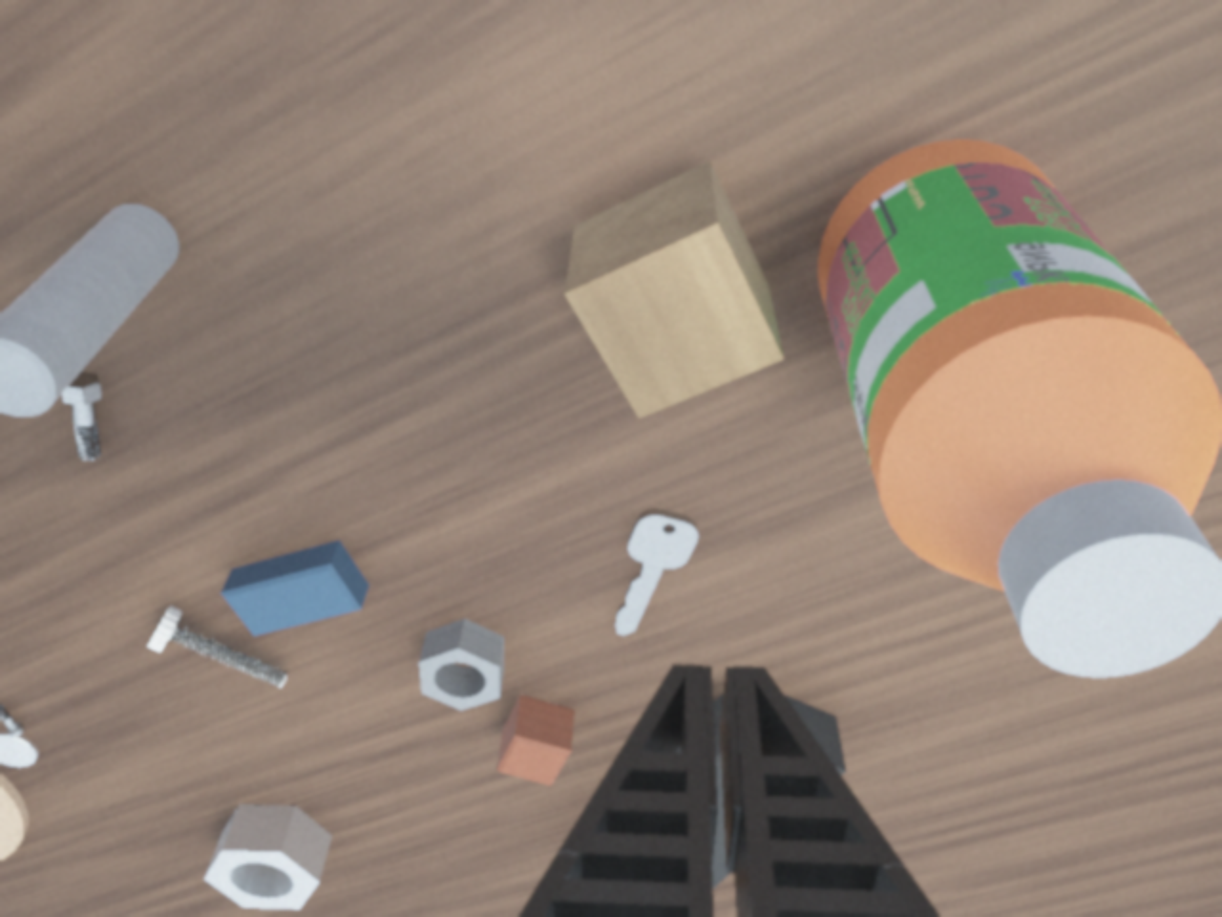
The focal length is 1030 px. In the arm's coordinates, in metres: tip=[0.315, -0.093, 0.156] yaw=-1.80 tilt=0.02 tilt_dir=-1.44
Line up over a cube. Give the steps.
Cube: pixel (673, 293)
Going straight down, the gripper lands at: (691, 332)
Offset right in the picture ~ -0.004 m
Offset up in the picture ~ 0.009 m
Picture right, in the arm's axes = (cos(yaw), sin(yaw)) = (cos(-1.80), sin(-1.80)) = (-0.227, -0.974)
Picture up, in the arm's axes = (-sin(yaw), cos(yaw)) = (0.974, -0.227)
Move = offset right * picture right + offset up * picture up = -0.004 * (-0.227, -0.974) + 0.009 * (0.974, -0.227) = (0.010, 0.002) m
Goal = tip + move = (0.315, -0.093) + (0.010, 0.002) = (0.325, -0.091) m
Length of the move = sqrt(0.010**2 + 0.002**2) = 0.010 m
Lined up already (within 0.02 m)? 0.010 < 0.02, so yes
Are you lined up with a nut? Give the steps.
Nut: pixel (457, 677)
Going straight down, the gripper lands at: (691, 332)
Offset right in the picture ~ -0.071 m
Offset up in the picture ~ -0.151 m
Picture right, in the arm's axes = (cos(yaw), sin(yaw)) = (cos(-1.80), sin(-1.80)) = (-0.227, -0.974)
Picture up, in the arm's axes = (-sin(yaw), cos(yaw)) = (0.974, -0.227)
Move = offset right * picture right + offset up * picture up = -0.071 * (-0.227, -0.974) + (-0.151) * (0.974, -0.227) = (-0.131, 0.103) m
Goal = tip + move = (0.315, -0.093) + (-0.131, 0.103) = (0.184, 0.010) m
Length of the move = sqrt((-0.131)**2 + 0.103**2) = 0.167 m
Lined up (within 0.02 m)? 0.167 >= 0.02, so no
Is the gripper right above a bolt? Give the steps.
Bolt: pixel (84, 413)
Going straight down, the gripper lands at: (691, 332)
Offset right in the picture ~ -0.164 m
Offset up in the picture ~ -0.044 m
Picture right, in the arm's axes = (cos(yaw), sin(yaw)) = (cos(-1.80), sin(-1.80)) = (-0.227, -0.974)
Picture up, in the arm's axes = (-sin(yaw), cos(yaw)) = (0.974, -0.227)
Move = offset right * picture right + offset up * picture up = -0.164 * (-0.227, -0.974) + (-0.044) * (0.974, -0.227) = (-0.006, 0.170) m
Goal = tip + move = (0.315, -0.093) + (-0.006, 0.170) = (0.309, 0.077) m
Length of the move = sqrt((-0.006)**2 + 0.170**2) = 0.170 m
Lined up (within 0.02 m)? 0.170 >= 0.02, so no
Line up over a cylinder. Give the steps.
Cylinder: pixel (79, 306)
Going straight down, the gripper lands at: (691, 332)
Offset right in the picture ~ -0.131 m
Offset up in the picture ~ 0.010 m
Picture right, in the arm's axes = (cos(yaw), sin(yaw)) = (cos(-1.80), sin(-1.80)) = (-0.227, -0.974)
Picture up, in the arm's axes = (-sin(yaw), cos(yaw)) = (0.974, -0.227)
Move = offset right * picture right + offset up * picture up = -0.131 * (-0.227, -0.974) + 0.010 * (0.974, -0.227) = (0.039, 0.125) m
Goal = tip + move = (0.315, -0.093) + (0.039, 0.125) = (0.354, 0.032) m
Length of the move = sqrt(0.039**2 + 0.125**2) = 0.131 m
Lined up already (within 0.02 m)? 0.131 >= 0.02, so no
